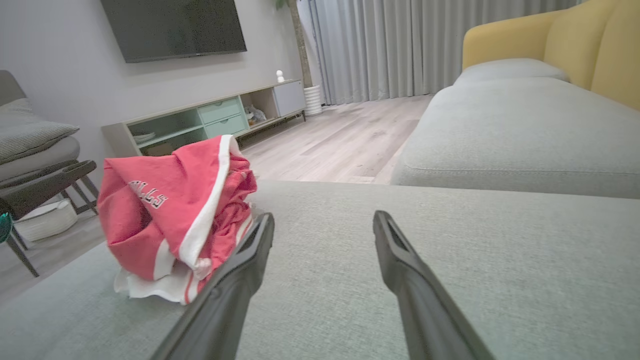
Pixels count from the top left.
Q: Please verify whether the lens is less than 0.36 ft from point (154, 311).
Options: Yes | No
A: No
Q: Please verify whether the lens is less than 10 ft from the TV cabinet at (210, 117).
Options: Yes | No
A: Yes
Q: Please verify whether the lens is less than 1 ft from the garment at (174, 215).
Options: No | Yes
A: Yes
